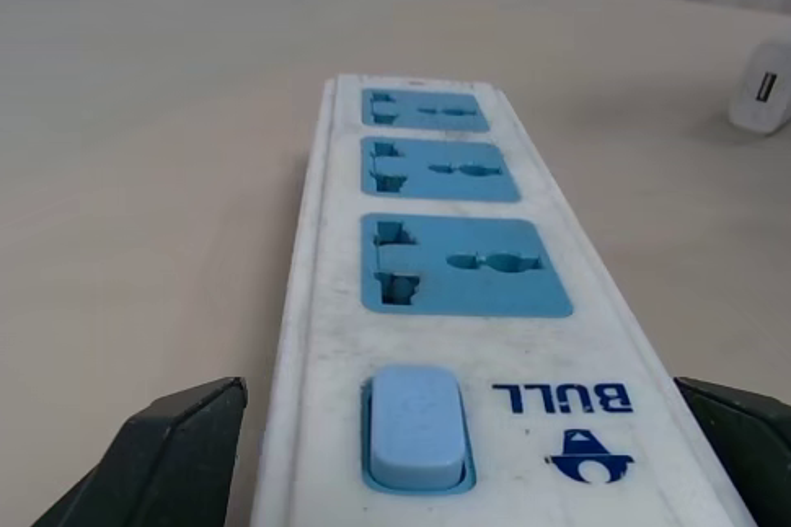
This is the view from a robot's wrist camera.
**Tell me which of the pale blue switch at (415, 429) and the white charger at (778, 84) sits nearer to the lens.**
the pale blue switch

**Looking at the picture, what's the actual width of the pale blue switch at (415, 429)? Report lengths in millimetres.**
11 mm

